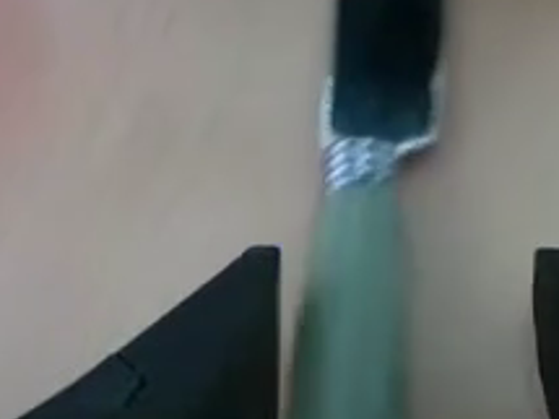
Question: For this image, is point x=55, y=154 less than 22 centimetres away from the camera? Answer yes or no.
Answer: Yes.

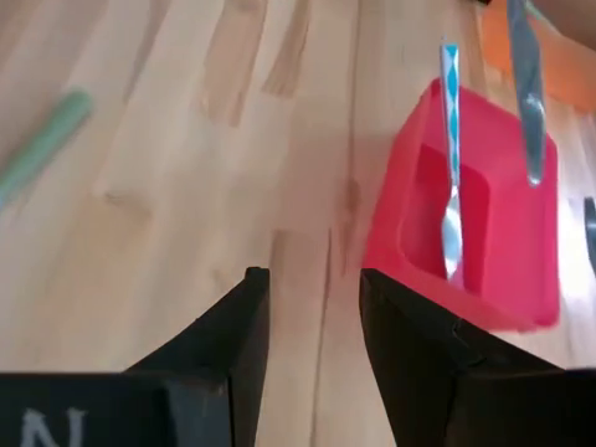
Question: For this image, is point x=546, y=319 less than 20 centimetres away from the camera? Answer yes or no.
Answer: No.

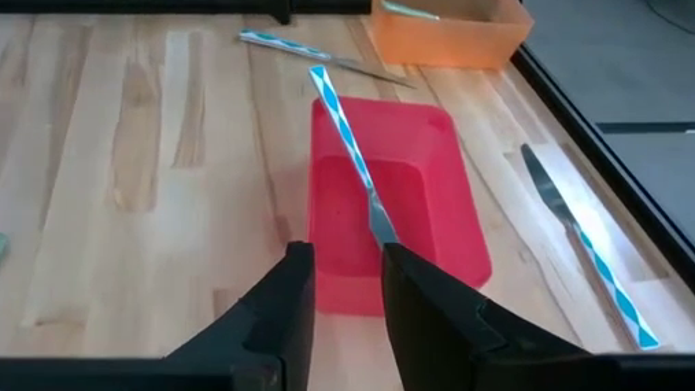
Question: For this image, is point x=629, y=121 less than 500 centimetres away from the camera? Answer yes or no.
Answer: Yes.

